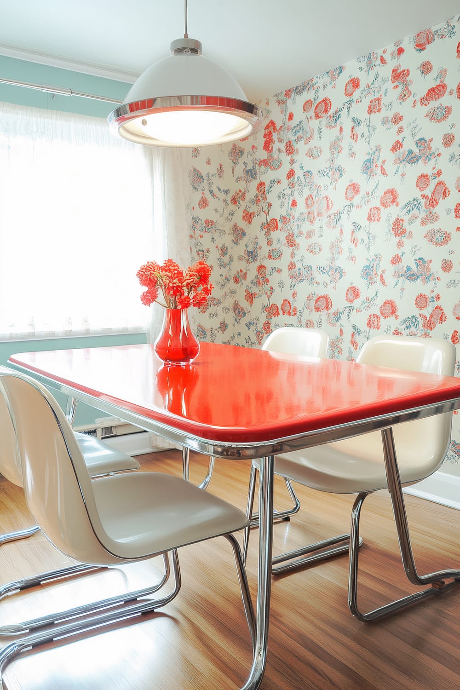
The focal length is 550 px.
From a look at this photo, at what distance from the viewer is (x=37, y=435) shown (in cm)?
120

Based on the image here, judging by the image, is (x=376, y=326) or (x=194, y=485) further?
(x=376, y=326)

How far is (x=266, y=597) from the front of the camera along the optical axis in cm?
133

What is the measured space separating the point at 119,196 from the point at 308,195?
123cm

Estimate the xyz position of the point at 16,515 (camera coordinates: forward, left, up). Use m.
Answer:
(2.60, 1.01, -0.81)

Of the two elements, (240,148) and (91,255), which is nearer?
(91,255)

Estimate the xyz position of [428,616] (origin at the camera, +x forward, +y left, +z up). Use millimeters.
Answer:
(1778, -641, -878)

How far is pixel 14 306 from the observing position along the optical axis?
3.20 meters

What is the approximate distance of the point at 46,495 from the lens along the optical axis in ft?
4.00

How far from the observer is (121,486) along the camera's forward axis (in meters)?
1.61

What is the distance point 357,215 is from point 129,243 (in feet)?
4.79

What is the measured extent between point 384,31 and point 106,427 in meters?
2.77

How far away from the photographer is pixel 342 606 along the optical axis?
1.85 metres

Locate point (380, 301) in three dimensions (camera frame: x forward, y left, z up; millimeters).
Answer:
(3164, -863, 247)

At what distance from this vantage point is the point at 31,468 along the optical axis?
1272mm

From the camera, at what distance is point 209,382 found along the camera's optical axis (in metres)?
1.62

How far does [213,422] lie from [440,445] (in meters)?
1.10

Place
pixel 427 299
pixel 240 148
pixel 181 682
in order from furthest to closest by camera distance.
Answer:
pixel 240 148, pixel 427 299, pixel 181 682

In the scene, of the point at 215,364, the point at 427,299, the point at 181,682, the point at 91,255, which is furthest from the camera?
the point at 91,255

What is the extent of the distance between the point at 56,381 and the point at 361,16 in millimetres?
2311

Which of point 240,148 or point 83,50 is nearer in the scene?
point 83,50

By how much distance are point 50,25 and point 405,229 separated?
2124mm

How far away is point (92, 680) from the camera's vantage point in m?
1.48
